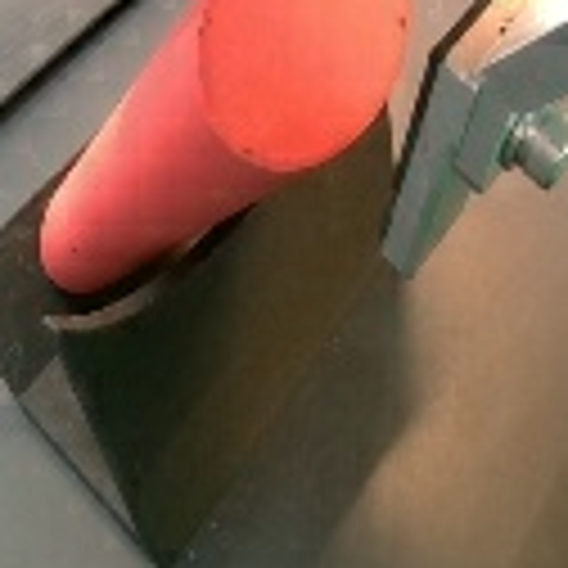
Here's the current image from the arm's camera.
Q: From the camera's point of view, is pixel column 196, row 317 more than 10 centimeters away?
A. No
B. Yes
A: B
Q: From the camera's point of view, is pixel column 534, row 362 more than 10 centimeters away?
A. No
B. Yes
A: B
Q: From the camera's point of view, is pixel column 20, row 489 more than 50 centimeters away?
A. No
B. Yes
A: A
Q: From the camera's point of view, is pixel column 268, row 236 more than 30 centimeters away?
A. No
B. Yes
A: A
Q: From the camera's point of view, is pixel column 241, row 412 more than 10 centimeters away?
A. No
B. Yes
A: B
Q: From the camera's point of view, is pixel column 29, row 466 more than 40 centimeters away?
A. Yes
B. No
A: B
